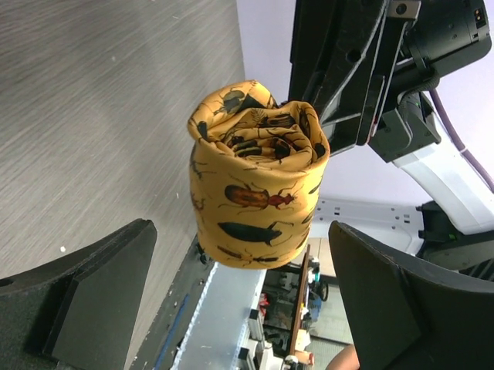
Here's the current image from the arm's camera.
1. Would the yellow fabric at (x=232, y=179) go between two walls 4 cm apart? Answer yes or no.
no
